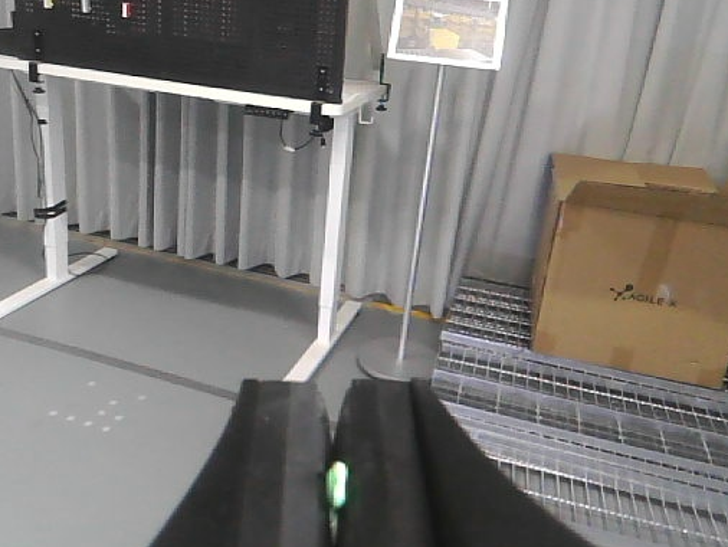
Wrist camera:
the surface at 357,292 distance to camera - 2.66 metres
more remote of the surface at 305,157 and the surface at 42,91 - The surface at 305,157
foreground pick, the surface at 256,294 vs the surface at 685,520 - The surface at 685,520
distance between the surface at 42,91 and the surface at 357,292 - 1.26 metres
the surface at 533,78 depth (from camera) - 2.34 metres
